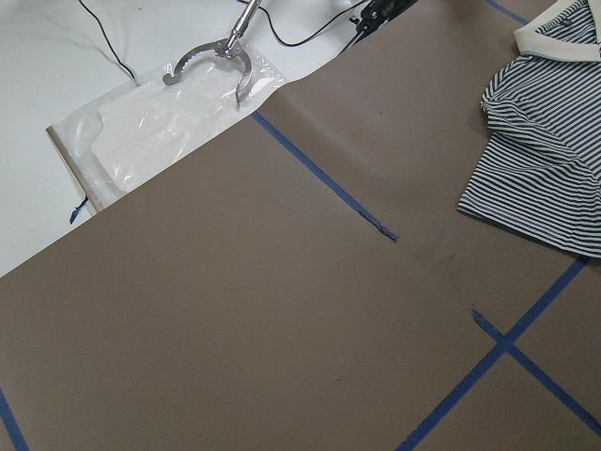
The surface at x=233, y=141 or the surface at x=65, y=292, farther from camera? surface at x=233, y=141
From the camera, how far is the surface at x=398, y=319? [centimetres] 43.7
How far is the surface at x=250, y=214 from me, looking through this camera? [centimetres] 50.1
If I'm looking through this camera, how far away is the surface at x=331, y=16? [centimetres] 82.1
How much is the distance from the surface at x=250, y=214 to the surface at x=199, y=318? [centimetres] 12.9
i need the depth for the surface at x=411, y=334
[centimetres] 42.9
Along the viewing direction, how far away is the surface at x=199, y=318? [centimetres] 44.7
